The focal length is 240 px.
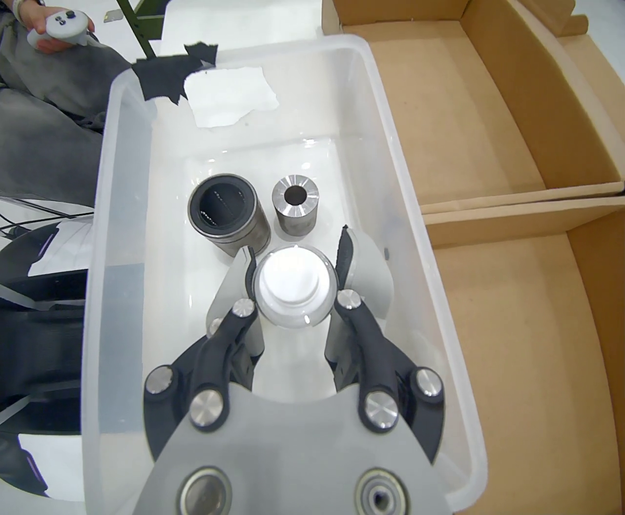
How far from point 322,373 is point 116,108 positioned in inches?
10.35

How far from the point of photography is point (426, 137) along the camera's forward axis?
0.835ft

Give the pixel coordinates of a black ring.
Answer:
(228, 214)

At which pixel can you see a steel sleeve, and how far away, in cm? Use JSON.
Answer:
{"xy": [295, 204], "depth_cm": 20.1}

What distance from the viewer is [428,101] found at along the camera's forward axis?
267mm

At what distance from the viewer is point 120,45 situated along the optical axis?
1.122 metres

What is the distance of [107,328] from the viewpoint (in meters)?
0.128

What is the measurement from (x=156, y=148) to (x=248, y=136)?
0.317 ft

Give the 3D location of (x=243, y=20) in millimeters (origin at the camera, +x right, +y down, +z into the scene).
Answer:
(-91, -330, 318)

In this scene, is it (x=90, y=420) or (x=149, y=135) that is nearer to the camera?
(x=90, y=420)

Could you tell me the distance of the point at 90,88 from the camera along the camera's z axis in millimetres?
399

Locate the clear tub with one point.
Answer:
(391, 161)

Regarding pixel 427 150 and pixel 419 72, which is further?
pixel 419 72

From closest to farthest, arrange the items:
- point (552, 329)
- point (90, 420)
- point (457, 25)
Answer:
point (90, 420)
point (552, 329)
point (457, 25)

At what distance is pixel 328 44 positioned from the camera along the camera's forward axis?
16.8cm

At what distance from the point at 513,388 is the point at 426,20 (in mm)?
462

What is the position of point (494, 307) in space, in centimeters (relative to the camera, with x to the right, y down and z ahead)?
(17.5, 5.5, 20.7)

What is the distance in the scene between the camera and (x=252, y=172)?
251mm

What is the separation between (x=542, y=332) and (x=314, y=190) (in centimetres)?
24.7

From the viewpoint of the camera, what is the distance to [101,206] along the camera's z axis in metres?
0.138
